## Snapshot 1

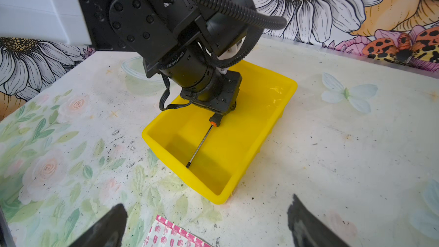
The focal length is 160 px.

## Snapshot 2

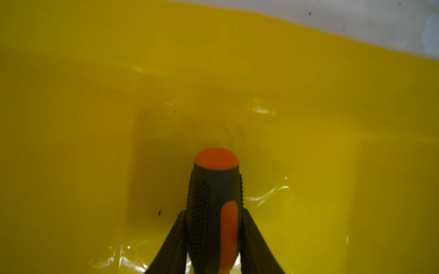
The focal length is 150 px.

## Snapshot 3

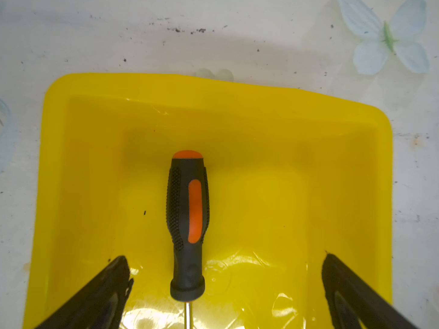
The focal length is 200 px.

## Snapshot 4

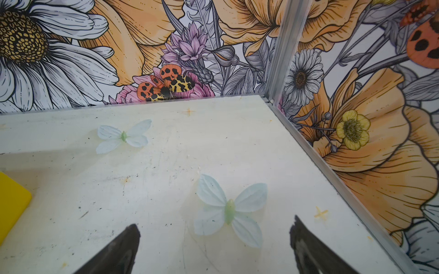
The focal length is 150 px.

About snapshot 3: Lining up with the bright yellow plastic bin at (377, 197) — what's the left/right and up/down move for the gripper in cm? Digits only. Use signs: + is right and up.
[+8.4, +1.7]
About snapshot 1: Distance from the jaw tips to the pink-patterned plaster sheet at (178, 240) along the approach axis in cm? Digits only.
8.8
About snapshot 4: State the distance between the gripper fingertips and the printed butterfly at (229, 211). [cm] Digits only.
11.7
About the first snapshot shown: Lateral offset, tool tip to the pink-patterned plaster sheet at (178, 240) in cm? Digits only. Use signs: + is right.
-4.4
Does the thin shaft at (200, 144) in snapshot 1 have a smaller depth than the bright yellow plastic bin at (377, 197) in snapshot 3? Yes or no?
no
